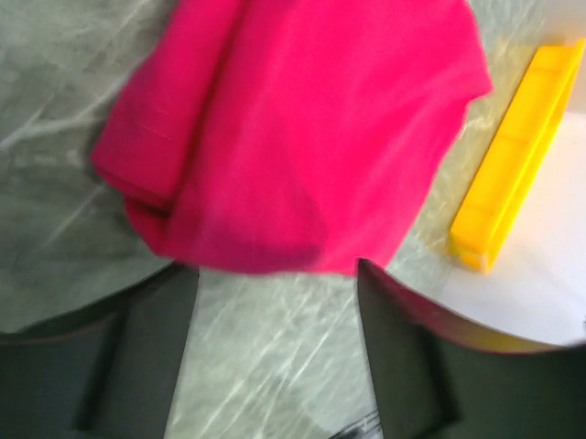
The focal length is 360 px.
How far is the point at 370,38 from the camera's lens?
0.17m

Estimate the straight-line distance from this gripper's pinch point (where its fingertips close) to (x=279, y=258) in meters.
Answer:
0.005

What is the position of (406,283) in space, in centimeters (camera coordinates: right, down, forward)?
(15.8, 8.4, 49.1)

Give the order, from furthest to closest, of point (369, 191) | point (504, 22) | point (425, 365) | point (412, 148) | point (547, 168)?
point (547, 168) > point (504, 22) > point (412, 148) > point (369, 191) > point (425, 365)

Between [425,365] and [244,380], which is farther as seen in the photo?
[244,380]

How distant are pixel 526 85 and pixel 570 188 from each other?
0.27m

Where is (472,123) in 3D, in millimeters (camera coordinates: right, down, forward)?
(231, -125, 454)

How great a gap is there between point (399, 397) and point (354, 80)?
13.9cm

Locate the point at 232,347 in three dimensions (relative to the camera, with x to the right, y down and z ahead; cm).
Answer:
(-3.7, 7.8, 22.3)

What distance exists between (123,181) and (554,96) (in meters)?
0.65

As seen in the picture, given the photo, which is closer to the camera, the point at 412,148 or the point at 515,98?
the point at 412,148

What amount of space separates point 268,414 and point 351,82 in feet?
0.89

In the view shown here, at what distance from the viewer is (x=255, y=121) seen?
4.81 inches

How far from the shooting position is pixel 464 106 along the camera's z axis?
0.29 metres

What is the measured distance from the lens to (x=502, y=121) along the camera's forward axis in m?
0.58

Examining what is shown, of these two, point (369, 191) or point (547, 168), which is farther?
point (547, 168)

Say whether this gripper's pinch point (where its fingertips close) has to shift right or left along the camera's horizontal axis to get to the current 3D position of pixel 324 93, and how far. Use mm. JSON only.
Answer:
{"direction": "right", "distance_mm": 20}

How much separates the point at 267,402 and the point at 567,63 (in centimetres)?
64.3

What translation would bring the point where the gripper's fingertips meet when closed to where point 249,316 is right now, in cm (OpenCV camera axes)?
(-2.1, 4.2, 7.7)

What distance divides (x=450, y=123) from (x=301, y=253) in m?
0.20

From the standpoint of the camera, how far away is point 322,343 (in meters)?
0.34

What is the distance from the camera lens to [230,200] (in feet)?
0.40

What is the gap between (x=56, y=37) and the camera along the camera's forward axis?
10.0 centimetres

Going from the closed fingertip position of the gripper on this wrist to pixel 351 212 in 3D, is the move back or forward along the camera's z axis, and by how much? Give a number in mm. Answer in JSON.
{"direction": "forward", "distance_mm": 42}

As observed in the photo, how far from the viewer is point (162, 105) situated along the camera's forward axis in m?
0.11

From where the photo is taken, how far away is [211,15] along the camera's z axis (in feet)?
0.36

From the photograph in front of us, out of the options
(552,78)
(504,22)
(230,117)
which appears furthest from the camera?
(552,78)
